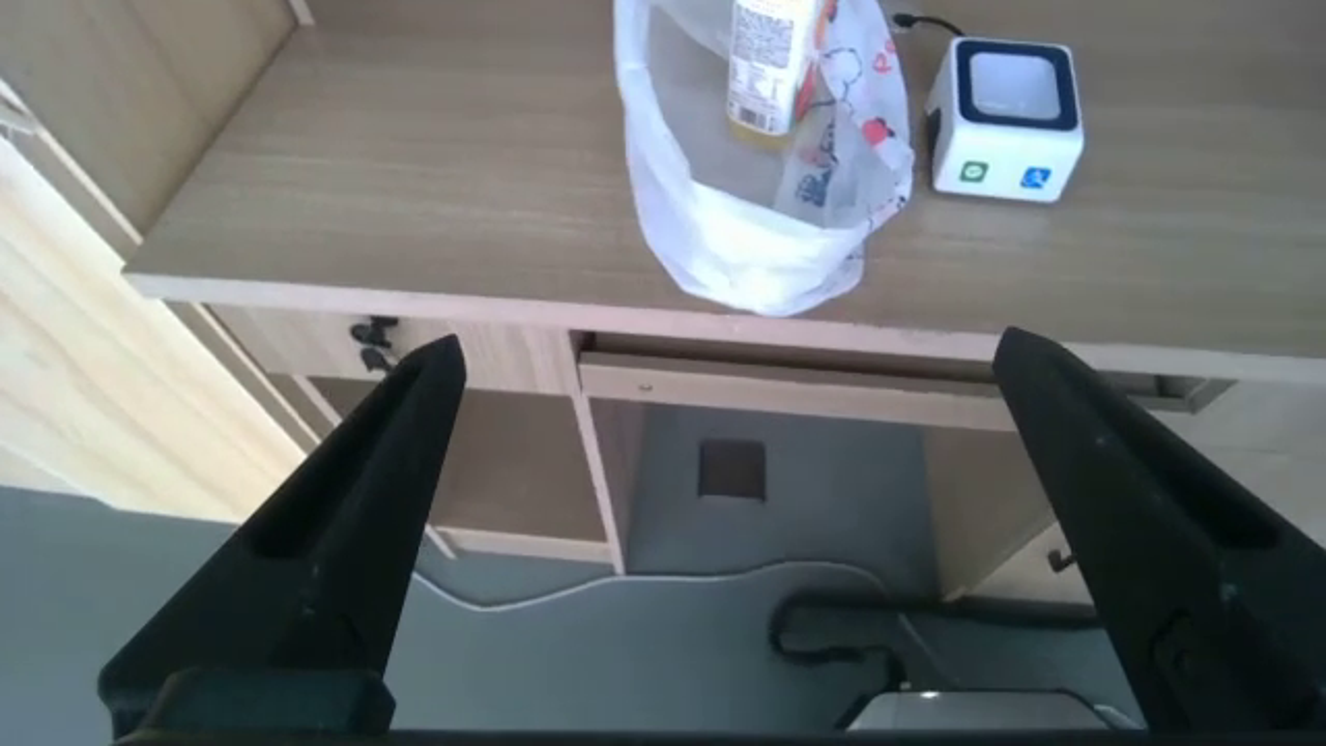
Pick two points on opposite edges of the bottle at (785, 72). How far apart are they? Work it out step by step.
True size ≈ 6.5 cm
Edges: (731, 69), (815, 75)
Apparent size = √((815 − 731)² + (75 − 69)²) = 84 px
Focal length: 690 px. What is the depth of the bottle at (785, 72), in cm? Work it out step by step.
Distance = focal length × true size / apparent size = 690 × 6.5 / 84 = 53.4 cm
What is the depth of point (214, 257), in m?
0.493
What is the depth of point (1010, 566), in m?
0.875
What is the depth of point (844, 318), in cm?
46.4
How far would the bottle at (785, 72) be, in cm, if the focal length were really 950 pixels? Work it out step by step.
Distance = focal length × true size / apparent size = 950 × 6.5 / 84 = 73.5 cm
